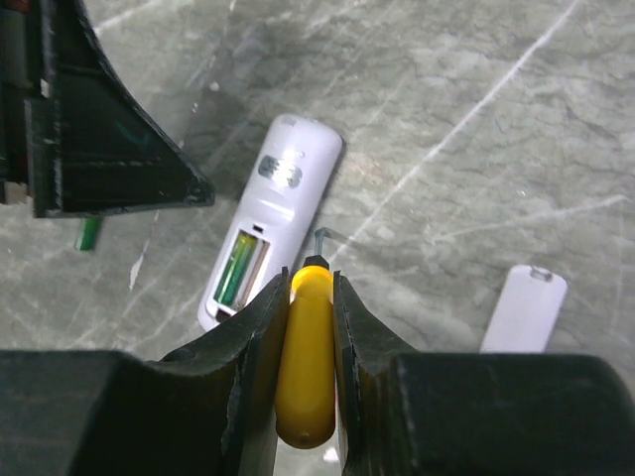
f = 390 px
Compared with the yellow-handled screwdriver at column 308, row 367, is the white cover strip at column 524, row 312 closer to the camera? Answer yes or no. no
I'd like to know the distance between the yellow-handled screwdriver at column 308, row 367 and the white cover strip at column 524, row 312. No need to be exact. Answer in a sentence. They're about 14 cm apart.
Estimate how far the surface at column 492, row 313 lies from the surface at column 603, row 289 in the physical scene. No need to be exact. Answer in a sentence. I get 5 cm.
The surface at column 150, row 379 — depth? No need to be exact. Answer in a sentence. I'd estimate 4 cm.
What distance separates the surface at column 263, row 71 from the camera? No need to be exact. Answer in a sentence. I'd say 25 cm.
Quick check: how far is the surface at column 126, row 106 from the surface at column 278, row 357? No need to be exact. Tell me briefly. ~14 cm
